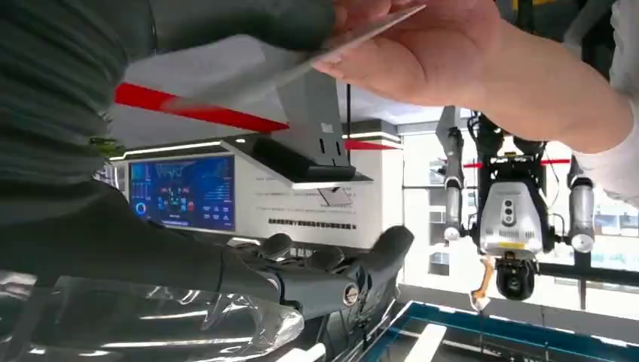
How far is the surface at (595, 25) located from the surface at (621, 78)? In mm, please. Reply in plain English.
~150 millimetres
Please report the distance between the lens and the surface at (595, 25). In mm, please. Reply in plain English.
It's about 769 millimetres away.
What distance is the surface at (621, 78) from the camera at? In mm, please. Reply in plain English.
Estimated at 724 millimetres.
